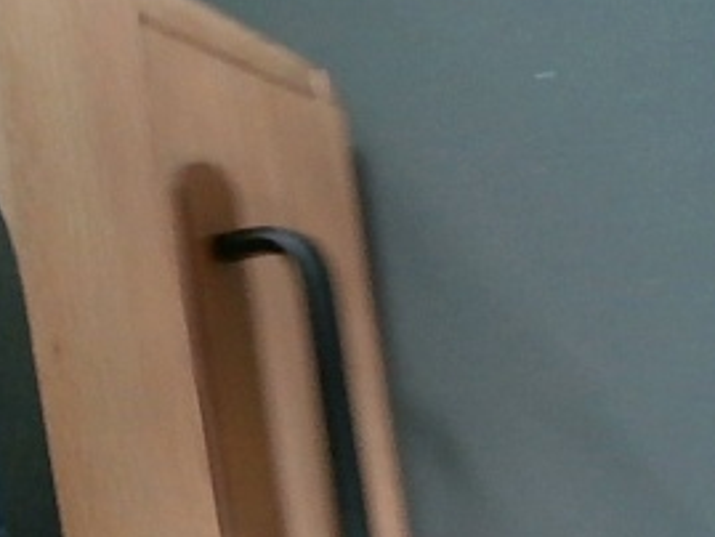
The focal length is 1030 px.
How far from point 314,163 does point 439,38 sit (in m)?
0.076

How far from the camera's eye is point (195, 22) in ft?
1.045

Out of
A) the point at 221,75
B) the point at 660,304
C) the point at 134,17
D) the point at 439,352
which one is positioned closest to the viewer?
the point at 134,17

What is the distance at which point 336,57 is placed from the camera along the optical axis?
42.8 centimetres

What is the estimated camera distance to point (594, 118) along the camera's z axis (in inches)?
15.18

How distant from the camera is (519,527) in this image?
1.286 feet

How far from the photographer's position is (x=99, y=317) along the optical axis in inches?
9.43

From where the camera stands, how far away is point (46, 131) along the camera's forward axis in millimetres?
238

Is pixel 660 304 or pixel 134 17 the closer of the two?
pixel 134 17

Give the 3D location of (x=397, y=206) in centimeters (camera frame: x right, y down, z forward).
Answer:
(1.6, -2.4, 41.6)

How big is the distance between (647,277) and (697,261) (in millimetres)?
19

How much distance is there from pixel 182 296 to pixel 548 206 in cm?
17.0

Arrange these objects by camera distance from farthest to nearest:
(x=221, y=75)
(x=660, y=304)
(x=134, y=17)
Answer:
(x=660, y=304)
(x=221, y=75)
(x=134, y=17)

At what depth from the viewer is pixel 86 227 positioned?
24.3cm

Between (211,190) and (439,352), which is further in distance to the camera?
(439,352)

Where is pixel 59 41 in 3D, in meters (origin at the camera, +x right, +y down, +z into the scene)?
(-0.070, -0.053, 0.251)

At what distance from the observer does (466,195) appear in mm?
404

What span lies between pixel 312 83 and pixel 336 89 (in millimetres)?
27

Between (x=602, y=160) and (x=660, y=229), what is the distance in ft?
0.110

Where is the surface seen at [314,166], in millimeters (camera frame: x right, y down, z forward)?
(-15, -36, 379)

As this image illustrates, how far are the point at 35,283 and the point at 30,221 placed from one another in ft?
0.044

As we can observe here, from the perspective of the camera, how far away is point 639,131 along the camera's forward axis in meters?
0.379

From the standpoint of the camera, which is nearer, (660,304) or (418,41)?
(660,304)
